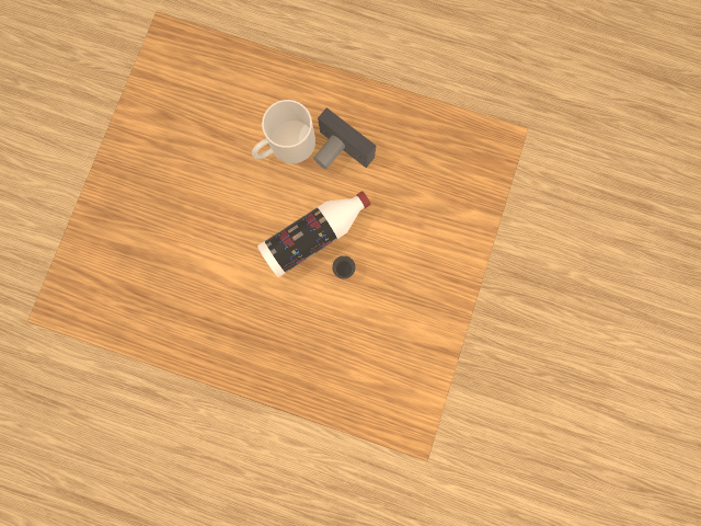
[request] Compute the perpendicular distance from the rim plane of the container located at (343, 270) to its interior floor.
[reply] approximately 2.7 centimetres
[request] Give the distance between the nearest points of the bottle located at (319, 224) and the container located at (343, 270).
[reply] approximately 2.8 centimetres
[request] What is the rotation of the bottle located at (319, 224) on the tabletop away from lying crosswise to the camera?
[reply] approximately 33°
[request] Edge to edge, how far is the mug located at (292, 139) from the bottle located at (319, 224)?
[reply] approximately 10.0 centimetres
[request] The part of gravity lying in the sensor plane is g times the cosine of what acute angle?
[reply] approximately 83°
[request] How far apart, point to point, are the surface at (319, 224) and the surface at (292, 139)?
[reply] approximately 19.6 centimetres
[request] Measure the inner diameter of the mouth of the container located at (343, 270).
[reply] approximately 3.4 centimetres
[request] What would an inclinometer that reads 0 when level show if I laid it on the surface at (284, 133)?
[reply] approximately 0°
